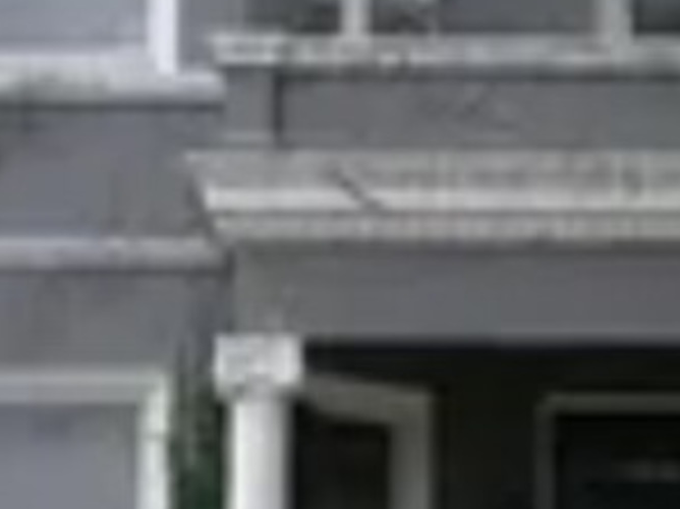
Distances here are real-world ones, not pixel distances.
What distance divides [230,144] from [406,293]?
0.95 meters

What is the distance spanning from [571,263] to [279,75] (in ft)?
4.73

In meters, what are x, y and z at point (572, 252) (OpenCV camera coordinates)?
(0.95, -0.01, 15.62)

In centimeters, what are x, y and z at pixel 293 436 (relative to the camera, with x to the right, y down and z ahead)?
(-20, 79, 1667)

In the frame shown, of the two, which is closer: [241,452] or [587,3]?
[241,452]

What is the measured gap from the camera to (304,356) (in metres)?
16.0

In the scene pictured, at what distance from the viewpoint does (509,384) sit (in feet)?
57.1

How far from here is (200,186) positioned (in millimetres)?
15777

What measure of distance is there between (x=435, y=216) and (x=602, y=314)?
2.67ft

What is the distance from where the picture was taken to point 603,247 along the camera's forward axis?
615 inches

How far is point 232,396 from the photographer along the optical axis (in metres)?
15.5

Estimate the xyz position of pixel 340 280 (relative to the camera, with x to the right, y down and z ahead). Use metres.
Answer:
(0.00, 0.11, 15.63)

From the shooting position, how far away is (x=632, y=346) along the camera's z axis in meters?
16.1

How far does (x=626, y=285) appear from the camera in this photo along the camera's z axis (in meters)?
15.7

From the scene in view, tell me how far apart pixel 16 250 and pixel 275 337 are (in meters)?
1.64

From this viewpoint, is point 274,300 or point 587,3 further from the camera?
point 587,3

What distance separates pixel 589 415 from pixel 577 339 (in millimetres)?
1983

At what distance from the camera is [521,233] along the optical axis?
1556 centimetres

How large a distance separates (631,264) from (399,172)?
1051 millimetres

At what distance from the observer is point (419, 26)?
17869 mm
